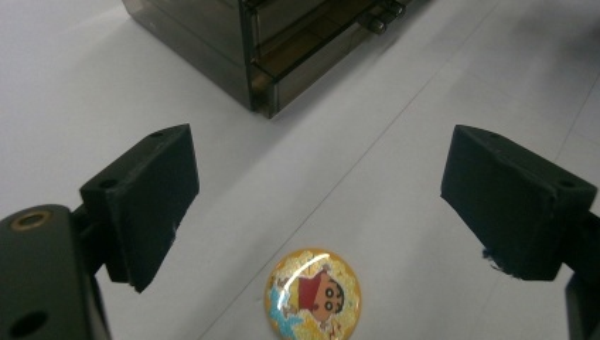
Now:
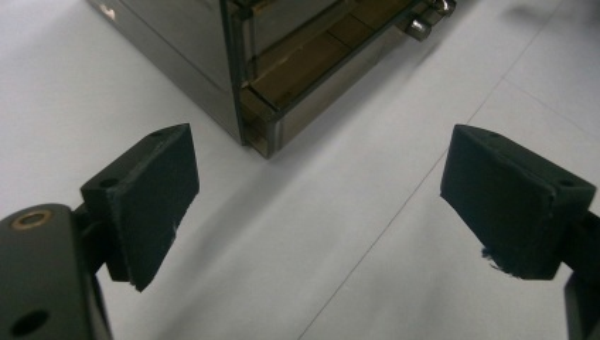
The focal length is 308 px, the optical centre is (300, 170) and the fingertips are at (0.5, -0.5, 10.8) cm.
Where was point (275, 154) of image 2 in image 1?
[275, 115]
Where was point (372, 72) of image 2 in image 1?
[346, 60]
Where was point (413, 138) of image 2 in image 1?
[377, 104]
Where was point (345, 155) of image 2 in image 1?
[327, 115]
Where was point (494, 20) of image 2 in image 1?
[440, 20]
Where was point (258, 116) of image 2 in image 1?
[262, 92]
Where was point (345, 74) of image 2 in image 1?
[323, 57]
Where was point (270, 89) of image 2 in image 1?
[270, 65]
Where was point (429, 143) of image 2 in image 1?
[389, 107]
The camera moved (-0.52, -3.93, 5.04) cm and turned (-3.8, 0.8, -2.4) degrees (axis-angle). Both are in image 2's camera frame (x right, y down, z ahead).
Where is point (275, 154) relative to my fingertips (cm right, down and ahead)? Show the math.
Match in image 1: (275, 115)
Lens distortion: small
With the camera's turn undone = (275, 115) rotated by (3.8, -0.8, 2.4) degrees = (273, 92)
Shift in y = 92 - 154 = -62 px
Pixels from centre = 92 - 170 = -78 px
Depth = (focal length · move down - pixels from centre · move ahead) / shift = (308 · (-3.93) - (-78) · 5.04) / (-62) = (-1210.44 - (-393.12)) / (-62) = -817.32 / (-62) = 13.2 cm
Right of the camera = (x - centre x) · depth / focal length = (275 - 300) · 13.2 / 308 = -1.1 cm
Down from the camera = (y - centre y) · depth / focal length = (154 - 170) · 13.2 / 308 = -0.7 cm
Offset = (right, down, depth) - fingertips = (-1.1, -0.7, 13.2) - (0.5, -0.5, 10.8) = (-1.6, -0.2, 2.4) cm
Would closing now pinch that exact spot? no
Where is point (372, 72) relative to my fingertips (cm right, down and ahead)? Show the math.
Match in image 1: (346, 60)
Lens distortion: small
With the camera's turn undone = (346, 60) rotated by (3.8, -0.8, 2.4) degrees = (348, 39)
Shift in y = 39 - 72 = -33 px
Pixels from centre = 39 - 170 = -131 px
Depth = (focal length · move down - pixels from centre · move ahead) / shift = (308 · (-3.93) - (-131) · 5.04) / (-33) = (-1210.44 - (-660.24)) / (-33) = -550.2 / (-33) = 16.7 cm
Right of the camera = (x - centre x) · depth / focal length = (372 - 300) · 16.7 / 308 = 3.9 cm
Down from the camera = (y - centre y) · depth / focal length = (72 - 170) · 16.7 / 308 = -5.3 cm
Offset = (right, down, depth) - fingertips = (3.9, -5.3, 16.7) - (0.5, -0.5, 10.8) = (3.4, -4.8, 5.9) cm
Would closing now pinch that exact spot? no
